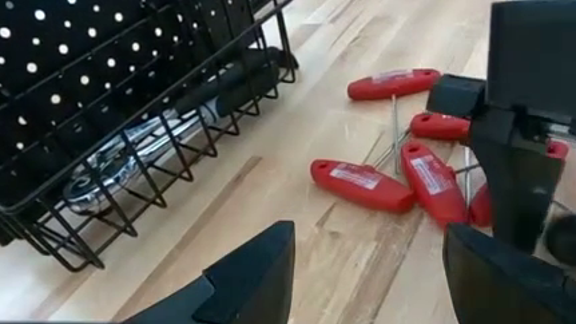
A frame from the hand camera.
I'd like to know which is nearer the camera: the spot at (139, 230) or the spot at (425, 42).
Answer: spot at (139, 230)
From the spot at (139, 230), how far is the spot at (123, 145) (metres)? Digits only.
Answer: 0.063
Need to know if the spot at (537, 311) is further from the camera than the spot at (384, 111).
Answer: No.
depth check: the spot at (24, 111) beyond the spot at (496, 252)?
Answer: Yes.
